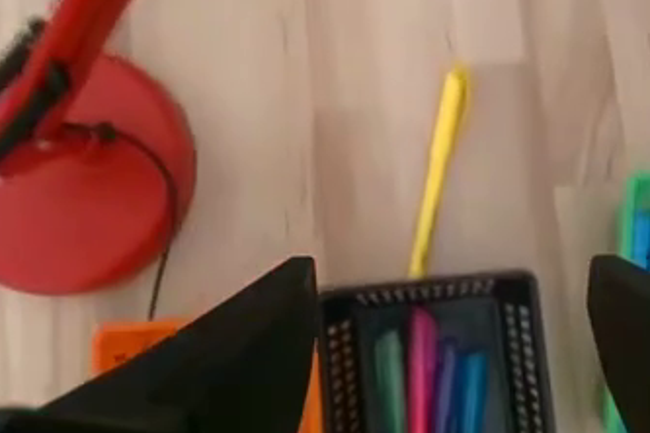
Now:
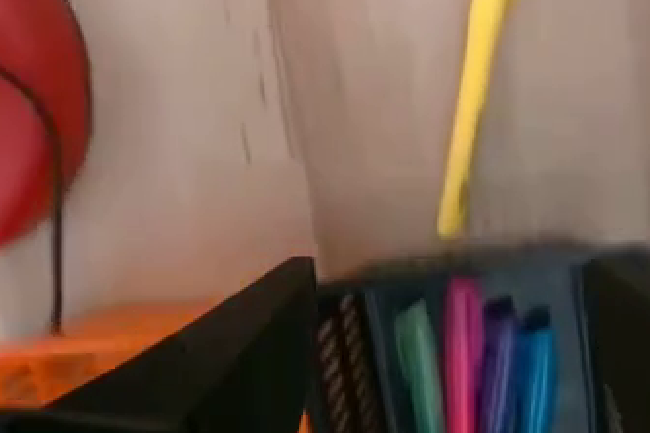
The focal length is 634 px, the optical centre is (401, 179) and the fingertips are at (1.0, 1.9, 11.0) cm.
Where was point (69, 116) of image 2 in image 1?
[183, 194]
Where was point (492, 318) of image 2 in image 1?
[442, 342]
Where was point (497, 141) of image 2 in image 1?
[447, 224]
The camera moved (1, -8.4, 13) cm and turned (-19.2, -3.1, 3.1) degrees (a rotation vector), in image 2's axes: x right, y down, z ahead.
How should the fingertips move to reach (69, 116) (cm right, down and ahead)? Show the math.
Same point in image 1: (183, 194)
Lens distortion: small
Corrected for the turn = (183, 194) rotated by (19.2, 3.1, -3.1) degrees = (207, -12)
Disparity in x = 207 - 69 = 138 px
Pixels from centre = 207 - 401 = -194 px
Depth = (focal length × move right - pixels from centre × move ahead) / disparity = (634 × 1 - (-194) × 13) / 138 = (634 - (-2522)) / 138 = 3156 / 138 = 22.9 cm
Right of the camera ≈ -12.2 cm
Down from the camera ≈ -2.3 cm
From the fingertips = (right, down, depth) - fingertips = (-12.2, -2.3, 22.9) - (1.0, 1.9, 11.0) = (-13.2, -4.2, 11.9) cm
Is that point where the fingertips would close? no
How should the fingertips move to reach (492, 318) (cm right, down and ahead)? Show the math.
Same point in image 1: (442, 342)
Lens distortion: small
Corrected for the turn = (442, 342) rotated by (19.2, 3.1, -3.1) degrees = (478, 123)
Disparity in y = 123 - 318 = -195 px
Pixels from centre = 123 - 179 = -56 px
Depth = (focal length × move down - pixels from centre × move ahead) / disparity = (634 × (-8.4) - (-56) × 13) / (-195) = (-5325.6 - (-728)) / (-195) = -4597.6 / (-195) = 23.6 cm
Right of the camera = (x - centre x) × depth / focal length = (492 - 401) × 23.6 / 634 = 3.4 cm
Down from the camera = (y - centre y) × depth / focal length = (318 - 179) × 23.6 / 634 = 5.2 cm
From the fingertips = (right, down, depth) - fingertips = (3.4, 5.2, 23.6) - (1.0, 1.9, 11.0) = (2.4, 3.3, 12.6) cm
Is that point where the fingertips would close? no
